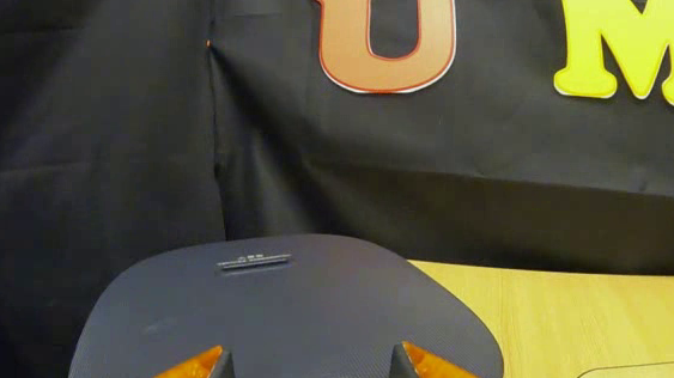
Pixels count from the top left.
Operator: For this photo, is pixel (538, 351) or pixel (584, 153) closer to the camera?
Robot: pixel (538, 351)
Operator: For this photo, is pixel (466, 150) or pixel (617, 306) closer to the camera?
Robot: pixel (617, 306)
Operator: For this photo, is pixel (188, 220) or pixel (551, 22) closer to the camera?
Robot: pixel (551, 22)
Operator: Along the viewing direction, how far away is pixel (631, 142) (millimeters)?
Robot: 468mm
